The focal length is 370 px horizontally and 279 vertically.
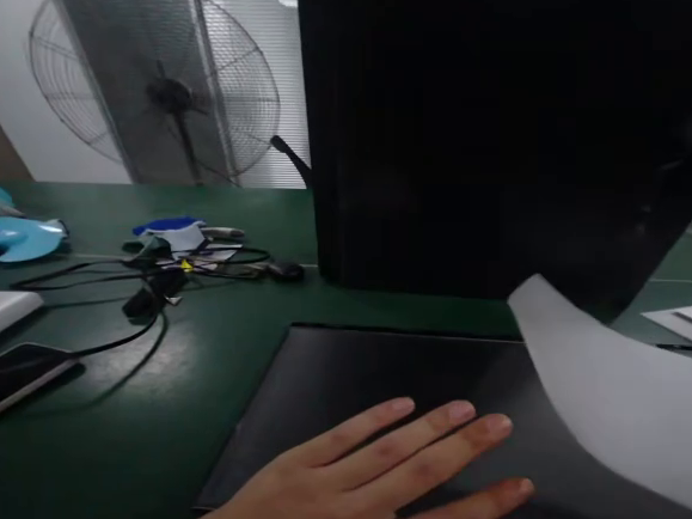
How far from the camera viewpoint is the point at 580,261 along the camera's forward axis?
438 mm

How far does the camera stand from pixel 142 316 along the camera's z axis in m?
0.46

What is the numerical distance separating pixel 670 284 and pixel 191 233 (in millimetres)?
779

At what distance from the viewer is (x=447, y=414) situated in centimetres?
18.1

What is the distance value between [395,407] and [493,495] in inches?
2.79

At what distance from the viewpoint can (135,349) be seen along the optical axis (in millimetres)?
398

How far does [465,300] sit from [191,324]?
0.34 meters

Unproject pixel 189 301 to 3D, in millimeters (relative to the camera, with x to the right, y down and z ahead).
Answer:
(-217, 80, 519)

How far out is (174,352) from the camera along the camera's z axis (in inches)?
15.57

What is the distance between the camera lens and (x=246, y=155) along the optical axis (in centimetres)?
287.3

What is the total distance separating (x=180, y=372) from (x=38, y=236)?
1.775 feet

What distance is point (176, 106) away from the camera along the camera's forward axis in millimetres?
1628

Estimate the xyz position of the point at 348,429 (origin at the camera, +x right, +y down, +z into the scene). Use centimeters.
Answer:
(0.1, 11.8, 18.0)

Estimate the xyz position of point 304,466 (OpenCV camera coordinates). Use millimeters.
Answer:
(-21, 139, 170)

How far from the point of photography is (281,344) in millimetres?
404

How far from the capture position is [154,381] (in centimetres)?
35.1
